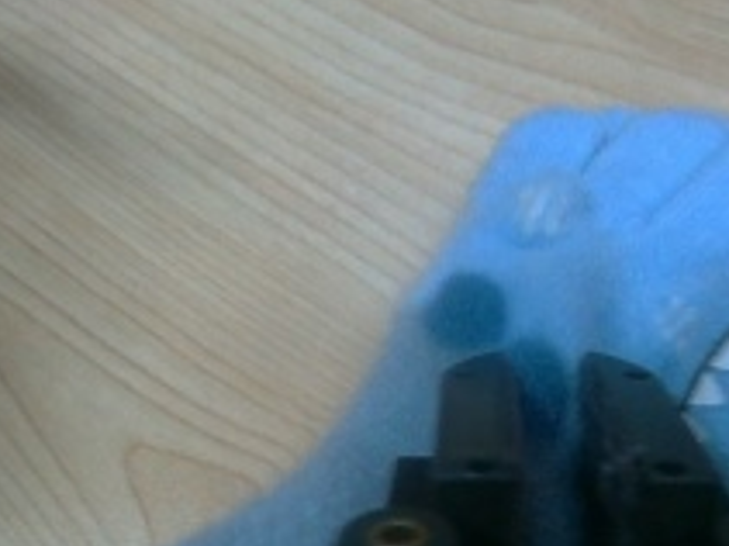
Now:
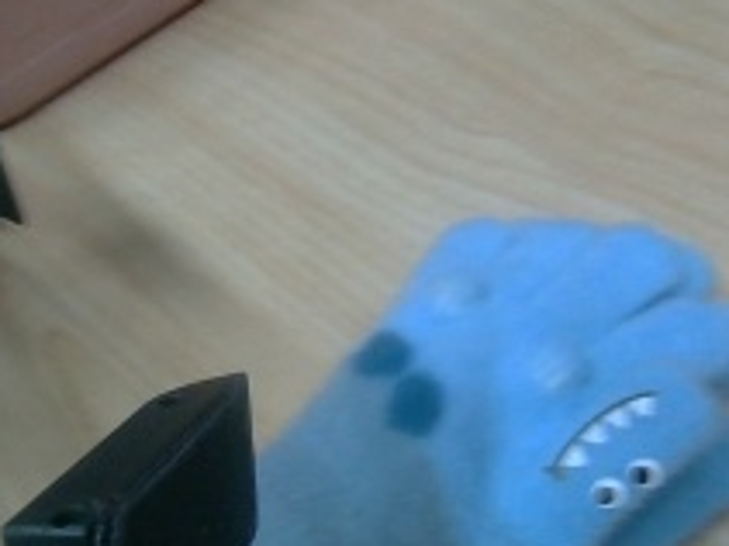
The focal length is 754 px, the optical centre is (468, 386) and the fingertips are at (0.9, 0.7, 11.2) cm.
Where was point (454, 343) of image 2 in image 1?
[558, 277]
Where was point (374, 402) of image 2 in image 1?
[455, 367]
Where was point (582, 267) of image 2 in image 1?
[719, 175]
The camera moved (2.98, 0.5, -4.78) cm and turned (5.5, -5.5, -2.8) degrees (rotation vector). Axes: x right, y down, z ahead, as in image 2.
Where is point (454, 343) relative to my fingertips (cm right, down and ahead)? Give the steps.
In image 1: (558, 277)
Lens distortion: small
Without the rotation = (558, 277) rotated by (-5.5, 5.5, 2.8) degrees = (635, 355)
Shift in x = 635 − 454 = 181 px
Pixels from centre = 635 − 468 = 167 px
Depth = (focal length × move right − pixels from centre × move ahead) / shift = (754 × 2.98 − 167 × (-4.78)) / 181 = (2246.92 − (-798.26)) / 181 = 3045.18 / 181 = 16.8 cm
Right of the camera = (x − centre x) × depth / focal length = (454 − 468) × 16.8 / 754 = -0.3 cm
Down from the camera = (y − centre y) × depth / focal length = (343 − 386) × 16.8 / 754 = -1.0 cm
From the fingertips = (right, down, depth) − fingertips = (-0.3, -1.0, 16.8) − (0.9, 0.7, 11.2) = (-1.2, -1.7, 5.6) cm
Would the fingertips close on that exact spot? no
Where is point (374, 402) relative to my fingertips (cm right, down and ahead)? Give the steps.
In image 1: (455, 367)
Lens distortion: small
Without the rotation = (455, 367) rotated by (-5.5, 5.5, 2.8) degrees = (527, 441)
Shift in x = 527 − 374 = 153 px
Pixels from centre = 527 − 468 = 59 px
Depth = (focal length × move right − pixels from centre × move ahead) / shift = (754 × 2.98 − 59 × (-4.78)) / 153 = (2246.92 − (-282.02)) / 153 = 2528.94 / 153 = 16.5 cm
Right of the camera = (x − centre x) × depth / focal length = (374 − 468) × 16.5 / 754 = -2.1 cm
Down from the camera = (y − centre y) × depth / focal length = (402 − 386) × 16.5 / 754 = 0.4 cm
From the fingertips = (right, down, depth) − fingertips = (-2.1, 0.4, 16.5) − (0.9, 0.7, 11.2) = (-3.0, -0.3, 5.3) cm
Would the fingertips close on that exact spot? no
